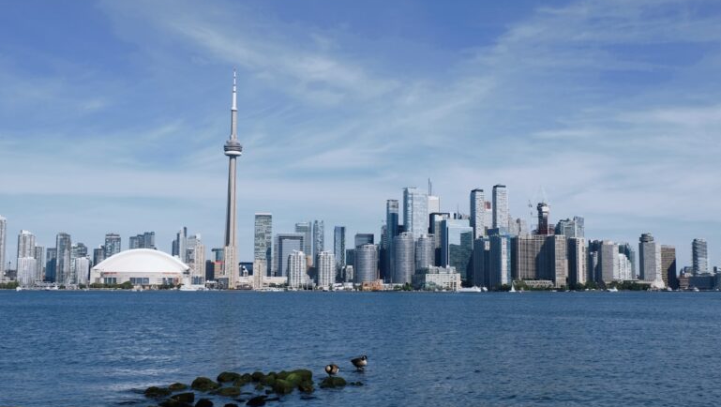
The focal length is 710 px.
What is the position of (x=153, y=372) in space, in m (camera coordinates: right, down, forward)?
(-17.95, 14.73, 63.35)

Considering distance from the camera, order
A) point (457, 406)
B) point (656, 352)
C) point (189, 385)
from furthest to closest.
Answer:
point (656, 352), point (189, 385), point (457, 406)

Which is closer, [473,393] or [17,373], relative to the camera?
[473,393]

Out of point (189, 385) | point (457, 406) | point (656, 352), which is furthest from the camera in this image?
point (656, 352)

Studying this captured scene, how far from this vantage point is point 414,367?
6469 centimetres

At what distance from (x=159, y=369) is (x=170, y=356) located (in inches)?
404

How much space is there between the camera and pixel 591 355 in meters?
72.4

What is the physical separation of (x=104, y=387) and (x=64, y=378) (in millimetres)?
6964

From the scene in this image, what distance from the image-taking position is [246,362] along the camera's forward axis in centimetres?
6965

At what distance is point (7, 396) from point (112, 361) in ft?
67.9

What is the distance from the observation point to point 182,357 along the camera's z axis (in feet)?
247

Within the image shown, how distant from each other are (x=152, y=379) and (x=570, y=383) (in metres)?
33.5

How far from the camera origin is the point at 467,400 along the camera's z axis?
47.3 m

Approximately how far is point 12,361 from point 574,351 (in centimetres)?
5726

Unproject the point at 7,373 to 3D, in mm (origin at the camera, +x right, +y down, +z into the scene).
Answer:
(-29712, 14357, 62185)

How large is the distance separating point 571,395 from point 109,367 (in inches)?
1655

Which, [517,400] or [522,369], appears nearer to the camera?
[517,400]

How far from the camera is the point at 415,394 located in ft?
165

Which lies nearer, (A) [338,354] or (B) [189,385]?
(B) [189,385]

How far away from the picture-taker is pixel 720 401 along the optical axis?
45.7 m

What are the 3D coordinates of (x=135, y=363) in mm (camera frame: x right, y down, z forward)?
(-21533, 15367, 70065)

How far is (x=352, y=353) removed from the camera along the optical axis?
7771 centimetres

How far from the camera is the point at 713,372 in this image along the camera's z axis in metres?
58.7
